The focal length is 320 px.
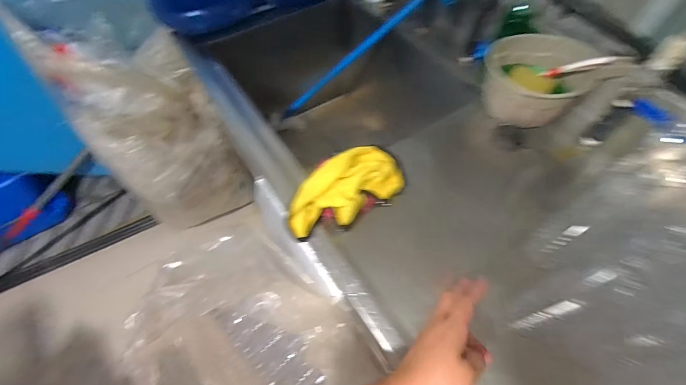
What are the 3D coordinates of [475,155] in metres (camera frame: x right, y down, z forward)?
(0.246, -0.069, 0.598)

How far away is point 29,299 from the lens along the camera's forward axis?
1221 millimetres

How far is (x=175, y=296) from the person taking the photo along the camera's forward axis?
65.5 cm

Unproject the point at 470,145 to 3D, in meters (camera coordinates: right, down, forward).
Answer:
(0.244, -0.089, 0.616)

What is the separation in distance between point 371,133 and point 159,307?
83.6cm

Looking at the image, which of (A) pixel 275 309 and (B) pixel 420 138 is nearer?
(B) pixel 420 138

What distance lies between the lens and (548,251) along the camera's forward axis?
17.86 inches

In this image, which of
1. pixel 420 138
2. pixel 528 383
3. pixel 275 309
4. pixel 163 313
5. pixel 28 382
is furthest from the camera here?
pixel 28 382

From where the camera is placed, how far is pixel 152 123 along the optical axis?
0.922 metres

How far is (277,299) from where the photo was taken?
2.592ft

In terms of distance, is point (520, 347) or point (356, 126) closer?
point (520, 347)

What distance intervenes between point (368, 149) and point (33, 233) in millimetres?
1488

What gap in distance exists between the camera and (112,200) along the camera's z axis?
4.736 ft

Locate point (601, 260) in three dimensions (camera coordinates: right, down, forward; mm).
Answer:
(320, 84, 398)

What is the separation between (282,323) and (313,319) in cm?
8.0

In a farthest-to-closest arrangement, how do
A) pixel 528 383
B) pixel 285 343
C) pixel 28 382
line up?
pixel 28 382
pixel 285 343
pixel 528 383

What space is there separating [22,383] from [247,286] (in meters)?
1.082

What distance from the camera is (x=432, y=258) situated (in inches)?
21.76

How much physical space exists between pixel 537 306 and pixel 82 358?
155.2 cm

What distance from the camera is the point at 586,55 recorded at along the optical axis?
1.992 ft

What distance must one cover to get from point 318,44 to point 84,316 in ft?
4.327

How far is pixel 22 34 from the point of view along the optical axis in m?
0.743
